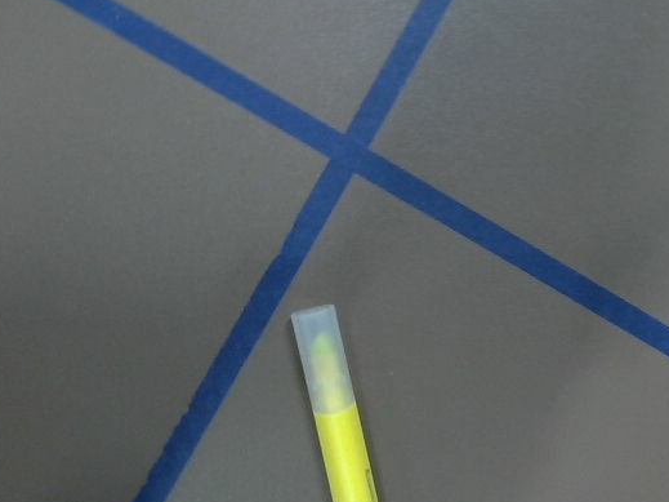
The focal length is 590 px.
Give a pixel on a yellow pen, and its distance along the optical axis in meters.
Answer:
(343, 458), 0.207 meters

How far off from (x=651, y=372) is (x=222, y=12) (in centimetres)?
20.9

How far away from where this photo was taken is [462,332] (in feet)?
0.723

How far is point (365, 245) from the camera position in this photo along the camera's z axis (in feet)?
0.711

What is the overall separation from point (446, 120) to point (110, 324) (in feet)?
0.462

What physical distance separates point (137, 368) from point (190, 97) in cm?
9.7

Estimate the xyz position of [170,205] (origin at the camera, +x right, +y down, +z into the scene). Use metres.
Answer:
(-0.058, -0.016, 0.211)

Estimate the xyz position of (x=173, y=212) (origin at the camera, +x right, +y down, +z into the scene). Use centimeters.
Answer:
(-5.7, -1.4, 21.1)

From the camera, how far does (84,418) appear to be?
0.211 metres

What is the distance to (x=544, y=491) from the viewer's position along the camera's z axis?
0.738 ft

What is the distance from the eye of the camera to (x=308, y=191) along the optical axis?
0.215m

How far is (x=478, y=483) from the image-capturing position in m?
0.223

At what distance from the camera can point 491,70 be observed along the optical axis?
218mm

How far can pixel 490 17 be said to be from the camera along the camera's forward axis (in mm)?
218

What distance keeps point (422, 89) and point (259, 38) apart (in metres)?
0.061
